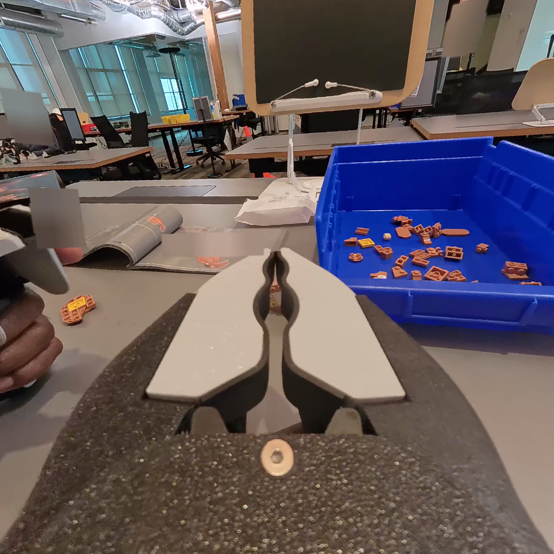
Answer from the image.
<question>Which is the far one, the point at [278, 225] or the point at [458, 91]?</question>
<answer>The point at [458, 91]</answer>
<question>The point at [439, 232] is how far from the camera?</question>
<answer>Around 350 millimeters</answer>
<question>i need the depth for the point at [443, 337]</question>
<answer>Around 222 millimeters</answer>
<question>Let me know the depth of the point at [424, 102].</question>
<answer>Around 1934 millimeters</answer>
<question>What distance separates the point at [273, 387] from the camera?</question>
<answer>Around 199 millimeters</answer>
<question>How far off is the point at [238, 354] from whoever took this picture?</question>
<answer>Around 74 millimeters</answer>
